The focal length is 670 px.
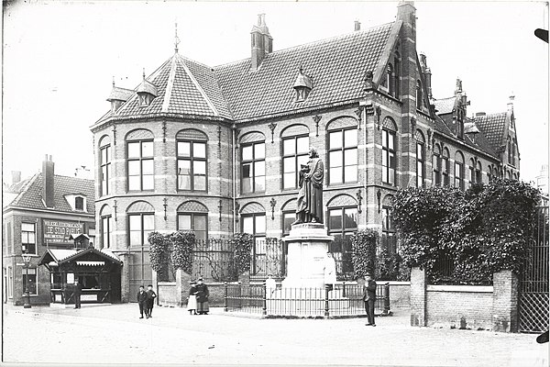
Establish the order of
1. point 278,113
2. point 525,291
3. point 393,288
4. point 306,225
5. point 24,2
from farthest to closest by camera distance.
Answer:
point 278,113 > point 393,288 > point 306,225 > point 525,291 > point 24,2

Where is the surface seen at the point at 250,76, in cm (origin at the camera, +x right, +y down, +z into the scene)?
(-131, -575, 3591)

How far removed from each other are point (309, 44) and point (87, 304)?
16942 mm

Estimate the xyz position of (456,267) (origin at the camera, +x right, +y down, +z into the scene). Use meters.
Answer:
(4.92, 2.28, 18.09)

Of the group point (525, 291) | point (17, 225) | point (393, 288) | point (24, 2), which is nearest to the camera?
point (24, 2)

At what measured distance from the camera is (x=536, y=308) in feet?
53.5

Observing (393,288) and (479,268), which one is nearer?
(479,268)

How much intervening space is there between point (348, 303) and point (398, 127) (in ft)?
39.6

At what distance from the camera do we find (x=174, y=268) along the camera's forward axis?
28344 millimetres

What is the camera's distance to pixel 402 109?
104 ft

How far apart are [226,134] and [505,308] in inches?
774

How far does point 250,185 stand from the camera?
1309 inches

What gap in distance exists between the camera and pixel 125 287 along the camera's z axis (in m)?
31.3

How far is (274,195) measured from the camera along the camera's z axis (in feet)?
105

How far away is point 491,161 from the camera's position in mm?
44062

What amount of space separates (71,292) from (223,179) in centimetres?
894

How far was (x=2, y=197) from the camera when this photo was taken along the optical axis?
487 inches

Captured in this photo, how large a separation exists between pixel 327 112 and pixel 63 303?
14653 mm

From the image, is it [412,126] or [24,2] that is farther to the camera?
[412,126]

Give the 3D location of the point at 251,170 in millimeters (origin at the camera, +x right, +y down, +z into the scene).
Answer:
(-1165, -663, 33219)

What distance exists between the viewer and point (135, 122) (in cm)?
3228

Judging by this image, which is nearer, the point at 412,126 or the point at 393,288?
the point at 393,288

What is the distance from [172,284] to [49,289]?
11682mm
